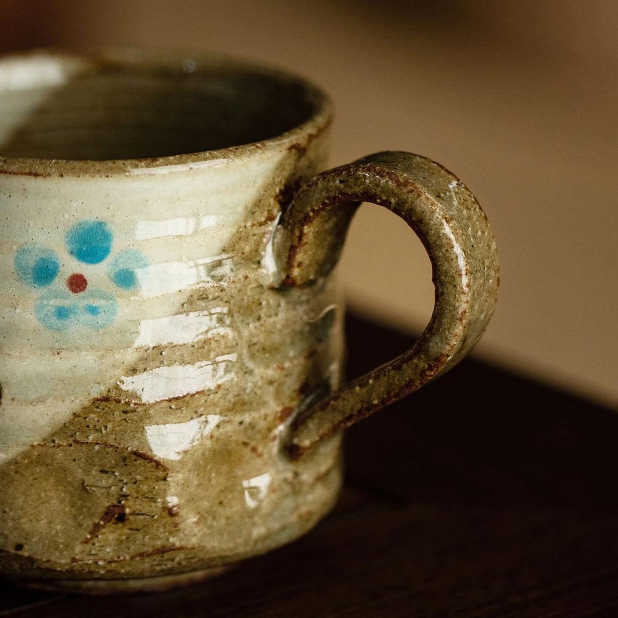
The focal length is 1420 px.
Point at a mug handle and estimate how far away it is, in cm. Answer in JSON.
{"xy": [443, 247], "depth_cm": 27.0}
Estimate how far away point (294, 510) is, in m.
0.302
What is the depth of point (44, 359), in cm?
27.1
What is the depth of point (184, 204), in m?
0.270
